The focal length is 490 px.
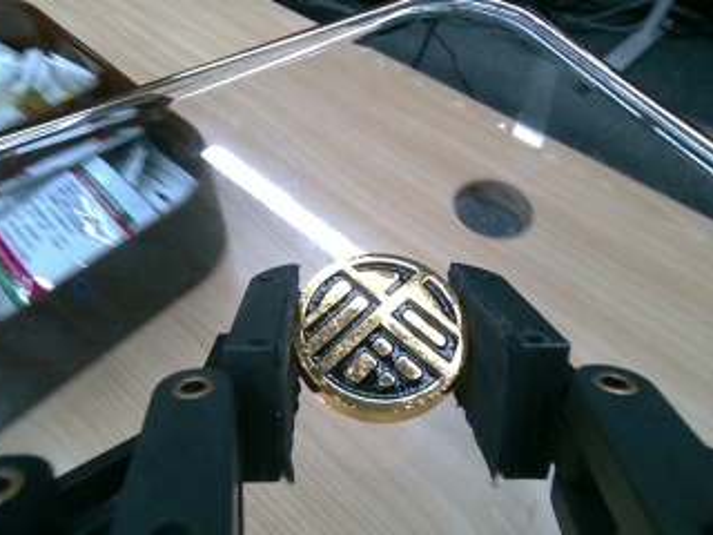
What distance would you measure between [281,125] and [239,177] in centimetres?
5.7

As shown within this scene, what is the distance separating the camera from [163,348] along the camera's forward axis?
244mm

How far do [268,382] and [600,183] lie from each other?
1.051 ft

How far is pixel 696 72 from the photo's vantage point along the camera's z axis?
5.202ft

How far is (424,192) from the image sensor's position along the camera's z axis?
0.316 meters

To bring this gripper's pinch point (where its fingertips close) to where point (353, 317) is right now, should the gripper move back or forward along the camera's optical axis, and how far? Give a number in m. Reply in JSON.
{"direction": "back", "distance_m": 0.021}

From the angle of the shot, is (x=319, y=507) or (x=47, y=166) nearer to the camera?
(x=319, y=507)

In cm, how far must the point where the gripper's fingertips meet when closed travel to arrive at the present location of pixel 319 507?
13.8

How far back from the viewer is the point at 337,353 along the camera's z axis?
0.088m

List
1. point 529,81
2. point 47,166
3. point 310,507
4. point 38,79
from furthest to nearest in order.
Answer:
1. point 529,81
2. point 38,79
3. point 47,166
4. point 310,507

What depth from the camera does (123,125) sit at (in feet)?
0.853

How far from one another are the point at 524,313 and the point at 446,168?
0.261 m

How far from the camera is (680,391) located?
0.821 feet

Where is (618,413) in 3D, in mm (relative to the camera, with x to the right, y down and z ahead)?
(34, 19, 64)

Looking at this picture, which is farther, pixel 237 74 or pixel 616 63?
pixel 616 63

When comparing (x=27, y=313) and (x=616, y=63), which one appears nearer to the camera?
(x=27, y=313)

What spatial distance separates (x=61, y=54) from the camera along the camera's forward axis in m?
0.302

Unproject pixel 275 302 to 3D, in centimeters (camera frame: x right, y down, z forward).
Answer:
(-1.5, 0.6, 8.6)

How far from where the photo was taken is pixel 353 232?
295 mm

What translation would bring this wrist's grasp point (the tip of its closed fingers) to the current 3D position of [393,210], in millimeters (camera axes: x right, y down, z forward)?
(20, -42, 194)

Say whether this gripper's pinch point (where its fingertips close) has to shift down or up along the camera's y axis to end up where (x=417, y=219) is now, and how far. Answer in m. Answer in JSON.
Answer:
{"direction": "up", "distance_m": 0.036}

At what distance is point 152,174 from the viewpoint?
25.7cm

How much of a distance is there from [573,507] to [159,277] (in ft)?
0.701

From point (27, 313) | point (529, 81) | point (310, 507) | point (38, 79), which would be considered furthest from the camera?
point (529, 81)

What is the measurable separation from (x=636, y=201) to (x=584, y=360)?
0.423ft

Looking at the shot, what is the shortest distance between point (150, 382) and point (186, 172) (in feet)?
0.360

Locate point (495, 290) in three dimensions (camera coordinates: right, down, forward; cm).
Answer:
(2.5, 0.4, 9.1)
